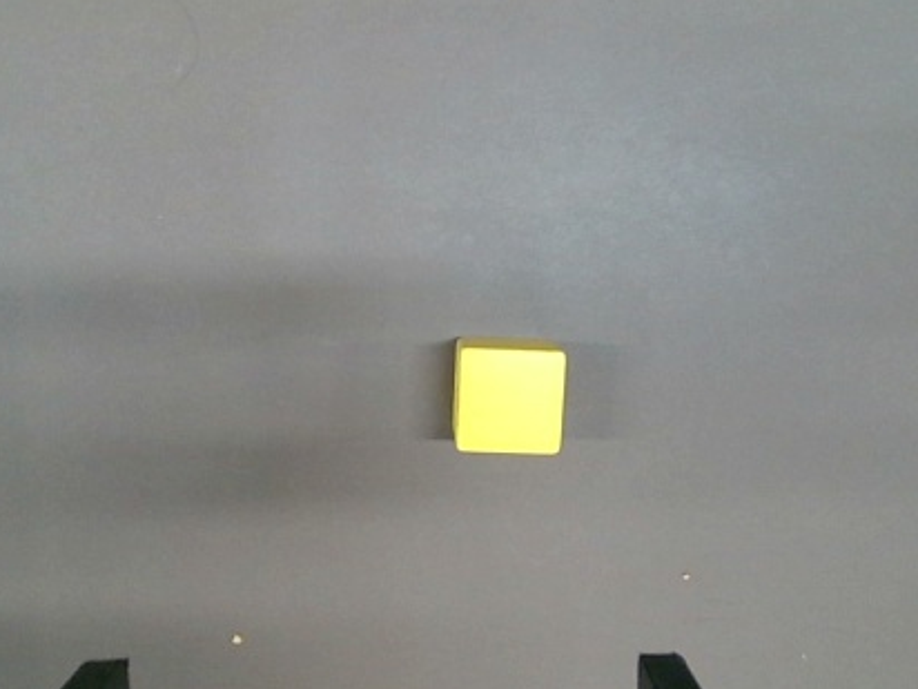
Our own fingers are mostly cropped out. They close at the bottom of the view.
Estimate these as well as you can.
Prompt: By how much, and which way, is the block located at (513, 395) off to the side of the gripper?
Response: right: 47 millimetres

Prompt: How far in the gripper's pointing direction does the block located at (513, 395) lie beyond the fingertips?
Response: approximately 244 millimetres

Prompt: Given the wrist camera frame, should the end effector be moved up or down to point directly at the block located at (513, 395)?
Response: up

